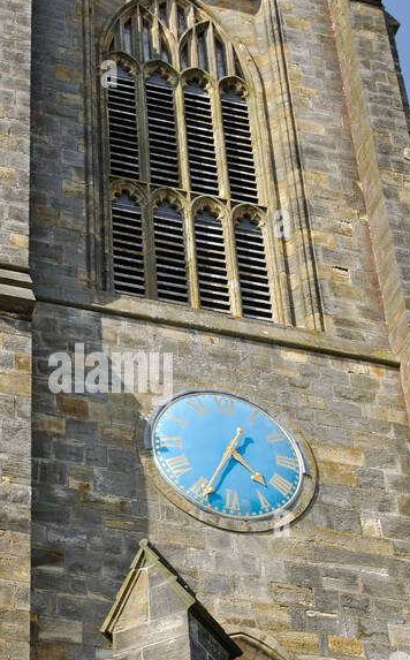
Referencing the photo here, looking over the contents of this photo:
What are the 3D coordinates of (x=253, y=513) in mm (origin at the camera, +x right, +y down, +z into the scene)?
(509, 1900, 18601)

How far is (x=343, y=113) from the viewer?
82.5ft

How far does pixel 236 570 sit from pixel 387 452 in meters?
3.09

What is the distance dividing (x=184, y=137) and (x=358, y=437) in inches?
226

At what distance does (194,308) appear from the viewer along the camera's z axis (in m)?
21.3

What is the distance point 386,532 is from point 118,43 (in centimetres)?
897

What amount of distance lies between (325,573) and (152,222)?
232 inches

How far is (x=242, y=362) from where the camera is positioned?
20.5 meters

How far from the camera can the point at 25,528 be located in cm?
1669

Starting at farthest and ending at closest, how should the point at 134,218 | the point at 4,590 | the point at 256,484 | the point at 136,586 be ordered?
the point at 134,218, the point at 256,484, the point at 4,590, the point at 136,586

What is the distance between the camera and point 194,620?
34.9 feet

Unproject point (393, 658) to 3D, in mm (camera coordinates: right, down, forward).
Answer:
(1880, 3274, 17876)

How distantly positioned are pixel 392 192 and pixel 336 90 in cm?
278

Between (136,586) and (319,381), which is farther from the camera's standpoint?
(319,381)

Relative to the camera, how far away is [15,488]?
17074 mm

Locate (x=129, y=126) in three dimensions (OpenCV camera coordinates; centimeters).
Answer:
(-100, -270, 2393)

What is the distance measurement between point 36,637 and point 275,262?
779 cm

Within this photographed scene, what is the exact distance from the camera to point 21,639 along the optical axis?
15724 mm

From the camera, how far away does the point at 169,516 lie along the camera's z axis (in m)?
18.1

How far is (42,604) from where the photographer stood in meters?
16.6

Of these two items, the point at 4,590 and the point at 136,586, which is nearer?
the point at 136,586

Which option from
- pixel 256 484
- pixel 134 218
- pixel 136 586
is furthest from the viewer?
pixel 134 218

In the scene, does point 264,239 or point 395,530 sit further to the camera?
point 264,239
